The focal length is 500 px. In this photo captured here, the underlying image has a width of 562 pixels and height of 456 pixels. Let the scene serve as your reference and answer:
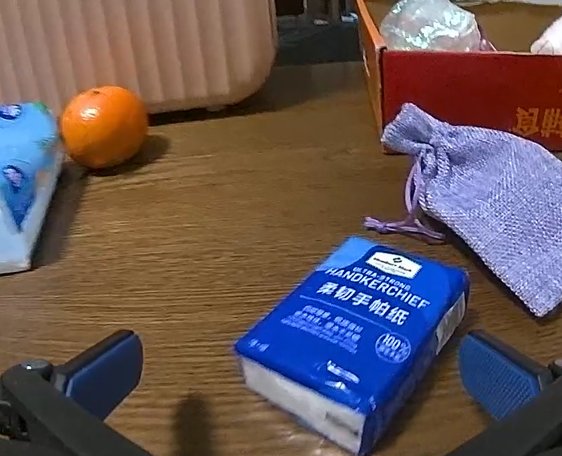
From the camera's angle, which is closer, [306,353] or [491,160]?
[306,353]

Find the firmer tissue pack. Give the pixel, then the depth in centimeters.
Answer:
[352,341], 15.6 centimeters

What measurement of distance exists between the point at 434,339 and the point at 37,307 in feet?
0.60

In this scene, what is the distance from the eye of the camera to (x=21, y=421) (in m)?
0.08

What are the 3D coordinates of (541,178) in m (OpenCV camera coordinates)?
(0.120, -0.022, 0.207)

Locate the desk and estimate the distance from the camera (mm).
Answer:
[205, 194], 299 mm

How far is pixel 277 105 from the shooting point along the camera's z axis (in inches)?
16.09

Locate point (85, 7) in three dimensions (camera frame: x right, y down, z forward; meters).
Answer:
(-0.153, -0.168, 0.337)

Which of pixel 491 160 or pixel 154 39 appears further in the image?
pixel 154 39

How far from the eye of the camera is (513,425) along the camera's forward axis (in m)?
0.07

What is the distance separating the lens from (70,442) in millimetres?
69

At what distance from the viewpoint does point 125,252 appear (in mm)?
257

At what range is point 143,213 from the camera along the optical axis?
0.944ft

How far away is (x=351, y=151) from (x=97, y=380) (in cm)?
24.9

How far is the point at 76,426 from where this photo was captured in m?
0.07

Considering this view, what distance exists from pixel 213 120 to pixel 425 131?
0.671 feet

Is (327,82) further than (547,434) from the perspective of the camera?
Yes

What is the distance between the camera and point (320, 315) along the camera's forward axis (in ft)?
0.55

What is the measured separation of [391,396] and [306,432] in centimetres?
3.4
